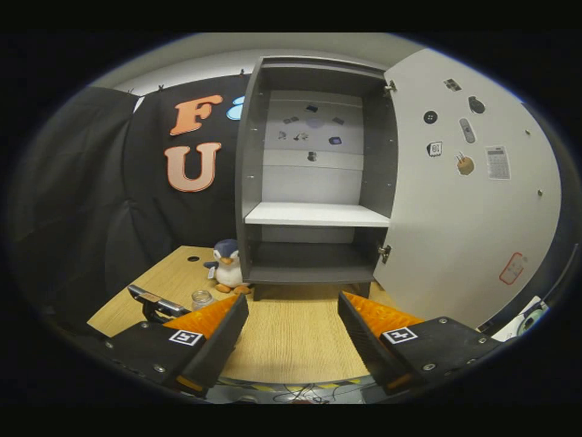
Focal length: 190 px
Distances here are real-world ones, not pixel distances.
Euclidean distance point (299, 125) to point (385, 211) = 481mm.
farther from lens, point (299, 125) or point (414, 271) = Point (299, 125).
nearer item, point (244, 133) vs point (385, 211) = Point (244, 133).
viewer distance to point (377, 223) = 442mm.
viewer distance to point (179, 173) = 780mm.
point (320, 314) camera distance = 430mm.
